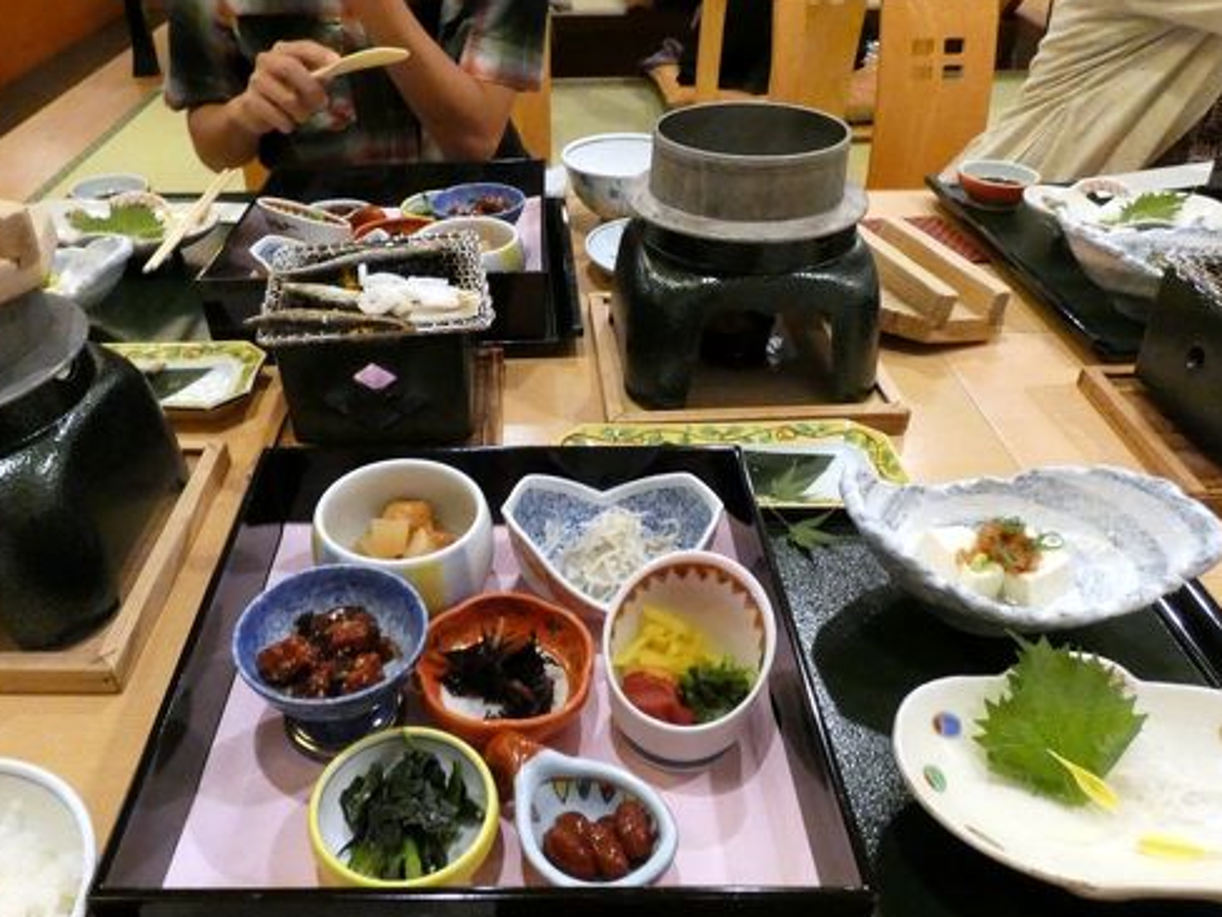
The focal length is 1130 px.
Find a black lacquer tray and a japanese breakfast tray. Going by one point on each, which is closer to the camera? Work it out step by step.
Black lacquer tray: at (512, 294), depth ≈ 72.7 cm
Japanese breakfast tray: at (502, 913), depth ≈ 40.3 cm
Comparison: 40.3 < 72.7
Closer to the camera: japanese breakfast tray
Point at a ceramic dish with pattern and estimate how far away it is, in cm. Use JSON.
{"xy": [1052, 509], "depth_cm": 57.3}
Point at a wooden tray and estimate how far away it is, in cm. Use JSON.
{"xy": [737, 392], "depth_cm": 70.7}
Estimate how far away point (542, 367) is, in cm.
74.6
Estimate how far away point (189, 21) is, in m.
0.954
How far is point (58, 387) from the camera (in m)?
0.524
